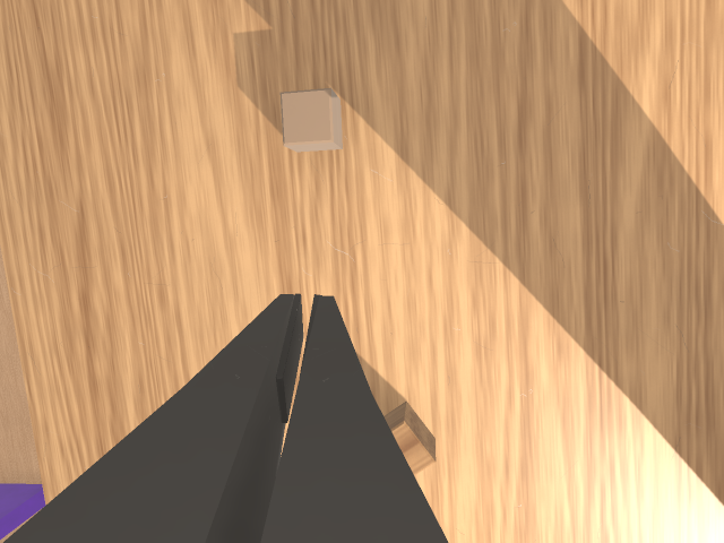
What's the remaining forward stroke to the cube located at (412, 437), in inches? Approx. 3.9 inches.
how far ahead along the gripper direction is the block located at (311, 120)
[inches] Approx. 7.7 inches.
how much to nudge the hand left or right for the cube located at (412, 437)
[inches] Right: 1.5 inches.
Is the tool tip closer to pixel (76, 348) or pixel (587, 361)? Pixel (587, 361).
In the photo, does pixel (208, 344) appear to the left of the hand? Return a boolean. True
